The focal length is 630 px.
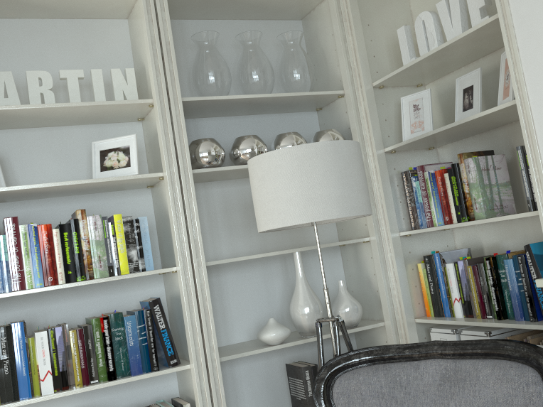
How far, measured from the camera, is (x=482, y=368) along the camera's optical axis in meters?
1.93

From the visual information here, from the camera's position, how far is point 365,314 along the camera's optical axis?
3.22 metres

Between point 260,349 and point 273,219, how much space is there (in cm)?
81

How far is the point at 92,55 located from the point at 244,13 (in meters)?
0.82

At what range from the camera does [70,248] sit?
253 cm

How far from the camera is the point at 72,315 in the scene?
9.10 feet

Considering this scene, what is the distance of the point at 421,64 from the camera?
281 cm

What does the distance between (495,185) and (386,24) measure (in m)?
1.04

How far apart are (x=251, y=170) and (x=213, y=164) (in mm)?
527

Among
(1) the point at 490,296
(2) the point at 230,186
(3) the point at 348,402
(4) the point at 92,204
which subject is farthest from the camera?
(2) the point at 230,186

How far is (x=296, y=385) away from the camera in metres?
2.91

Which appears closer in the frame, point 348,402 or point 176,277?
point 348,402

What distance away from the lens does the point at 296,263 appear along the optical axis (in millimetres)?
2937

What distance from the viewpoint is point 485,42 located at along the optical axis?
104 inches

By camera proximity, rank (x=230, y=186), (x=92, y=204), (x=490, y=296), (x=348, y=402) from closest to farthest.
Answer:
(x=348, y=402), (x=490, y=296), (x=92, y=204), (x=230, y=186)

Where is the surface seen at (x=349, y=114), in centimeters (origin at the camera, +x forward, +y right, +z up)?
(311, 38, 44)

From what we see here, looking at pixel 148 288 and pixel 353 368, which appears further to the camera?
pixel 148 288

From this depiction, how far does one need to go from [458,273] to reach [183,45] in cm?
172

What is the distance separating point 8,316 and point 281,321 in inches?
50.6

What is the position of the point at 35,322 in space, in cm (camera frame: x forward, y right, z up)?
(270, -102, -52)

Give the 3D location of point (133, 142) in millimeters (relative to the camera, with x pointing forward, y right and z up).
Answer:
(2701, -596, 265)

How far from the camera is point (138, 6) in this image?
2.86 metres

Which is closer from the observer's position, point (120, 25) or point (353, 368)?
point (353, 368)
